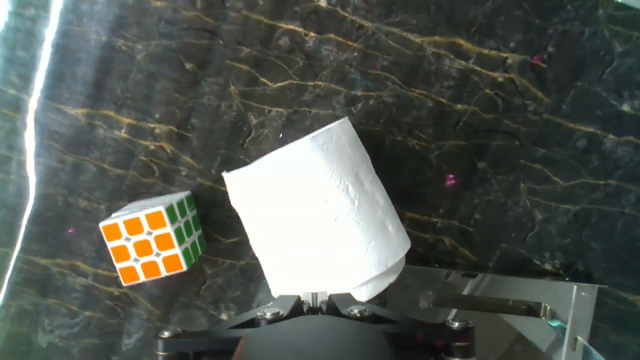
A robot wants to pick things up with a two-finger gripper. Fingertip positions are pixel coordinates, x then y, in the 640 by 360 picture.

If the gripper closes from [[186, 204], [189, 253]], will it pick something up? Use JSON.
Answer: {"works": false, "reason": "too_narrow"}

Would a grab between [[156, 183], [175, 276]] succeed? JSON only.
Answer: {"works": true}

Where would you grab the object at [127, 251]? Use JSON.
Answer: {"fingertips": [[113, 202], [196, 269]]}

